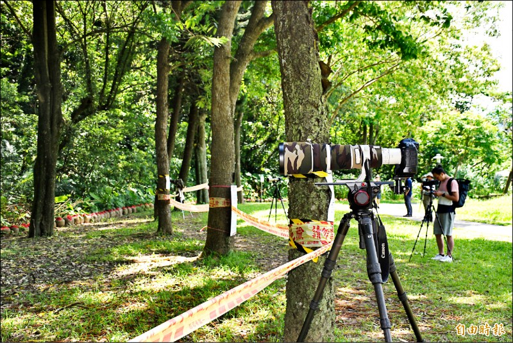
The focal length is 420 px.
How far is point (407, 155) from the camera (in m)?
2.38
